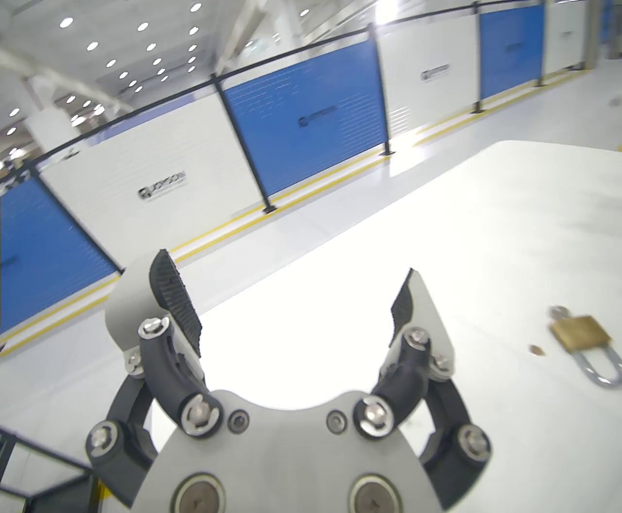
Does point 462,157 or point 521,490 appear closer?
point 521,490

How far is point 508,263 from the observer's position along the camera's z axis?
31.0 centimetres

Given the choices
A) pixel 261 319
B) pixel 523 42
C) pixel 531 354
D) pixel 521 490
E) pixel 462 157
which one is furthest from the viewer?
pixel 523 42

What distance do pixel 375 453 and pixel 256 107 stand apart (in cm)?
216.9

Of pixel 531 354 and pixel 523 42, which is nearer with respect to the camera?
pixel 531 354

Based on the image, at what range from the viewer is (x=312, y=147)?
2.110m

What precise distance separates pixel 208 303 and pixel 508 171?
1491 millimetres

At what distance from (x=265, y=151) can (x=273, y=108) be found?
33.2 centimetres

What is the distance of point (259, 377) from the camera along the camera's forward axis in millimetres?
297

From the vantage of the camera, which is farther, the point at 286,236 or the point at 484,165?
the point at 286,236

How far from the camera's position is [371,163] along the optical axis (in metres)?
2.306

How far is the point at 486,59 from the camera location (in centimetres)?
231.6

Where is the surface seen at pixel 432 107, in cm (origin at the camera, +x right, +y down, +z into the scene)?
(147.3, -162.6, 238.3)

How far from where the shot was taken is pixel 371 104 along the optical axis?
212.8 centimetres

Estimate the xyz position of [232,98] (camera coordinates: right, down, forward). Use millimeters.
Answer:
(-468, -1218, 1715)

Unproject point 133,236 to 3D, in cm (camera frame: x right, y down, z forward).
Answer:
(-131.2, -18.4, 186.1)

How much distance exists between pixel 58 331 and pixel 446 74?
436.2cm

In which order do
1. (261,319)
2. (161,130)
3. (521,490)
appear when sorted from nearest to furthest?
(521,490) < (261,319) < (161,130)

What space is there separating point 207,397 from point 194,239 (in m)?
2.204

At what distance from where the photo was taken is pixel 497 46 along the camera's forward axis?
2.286m

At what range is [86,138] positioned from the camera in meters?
1.482

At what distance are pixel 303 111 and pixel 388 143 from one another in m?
0.983

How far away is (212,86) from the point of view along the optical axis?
64.57 inches
